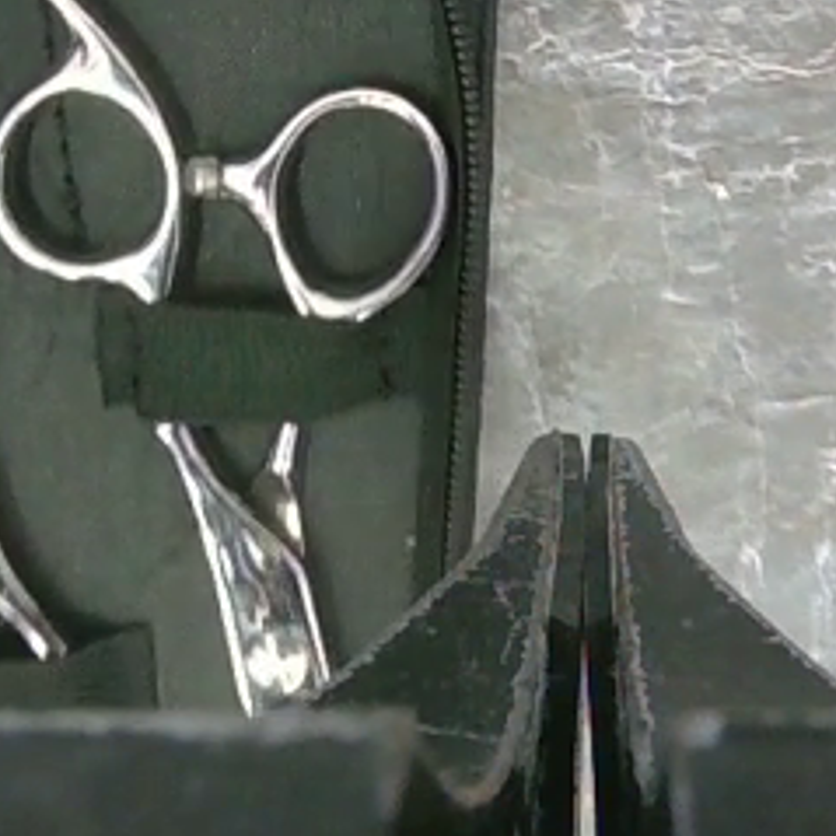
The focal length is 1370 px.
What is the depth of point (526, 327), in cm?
19.5
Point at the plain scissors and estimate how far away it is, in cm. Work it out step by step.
Location: (257, 554)
Edges: (15, 103), (428, 266)
Apparent size = sqrt((428 - 15)^2 + (266 - 103)^2) = 444 px
Actual size: about 5.6 cm
Distance from the camera = focal length * actual size / apparent size = 1370 * 5.6 / 444 = 17.3 cm
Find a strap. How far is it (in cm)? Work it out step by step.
Location: (173, 362)
Edges: (99, 356), (414, 356)
Apparent size = 414 - 99 = 315 px
Actual size: about 4.1 cm
Distance from the camera = focal length * actual size / apparent size = 1370 * 4.1 / 315 = 17.8 cm
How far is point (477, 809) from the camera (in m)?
0.042
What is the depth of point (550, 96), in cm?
18.8
